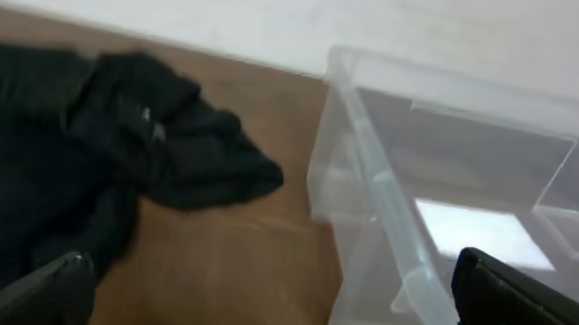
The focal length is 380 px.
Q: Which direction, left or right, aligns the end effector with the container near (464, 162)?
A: My answer: right.
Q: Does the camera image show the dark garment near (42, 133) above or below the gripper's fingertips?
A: In the camera image, the dark garment near (42, 133) is above the gripper's fingertips.
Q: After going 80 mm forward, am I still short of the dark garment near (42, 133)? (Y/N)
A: Y
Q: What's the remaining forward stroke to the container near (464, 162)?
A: Around 0.282 m forward.
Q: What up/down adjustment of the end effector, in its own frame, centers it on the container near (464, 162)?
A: The gripper's vertical error to the container near (464, 162), expressed in its own frame, is 0.132 m down.
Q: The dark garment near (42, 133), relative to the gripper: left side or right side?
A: My answer: left.
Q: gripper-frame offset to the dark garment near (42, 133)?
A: Go 0.158 m left, 0.043 m down and 0.169 m forward.
